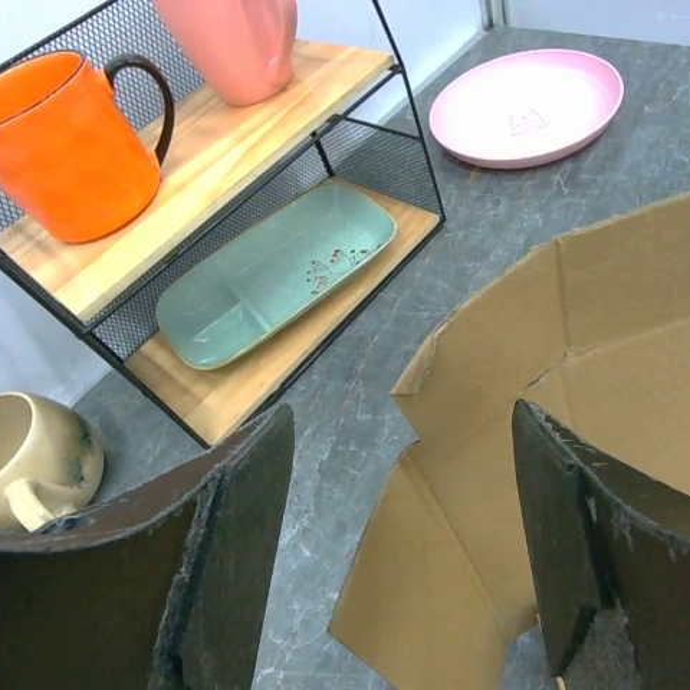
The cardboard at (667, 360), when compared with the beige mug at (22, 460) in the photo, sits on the right.
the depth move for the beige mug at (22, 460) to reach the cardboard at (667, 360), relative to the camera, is closer
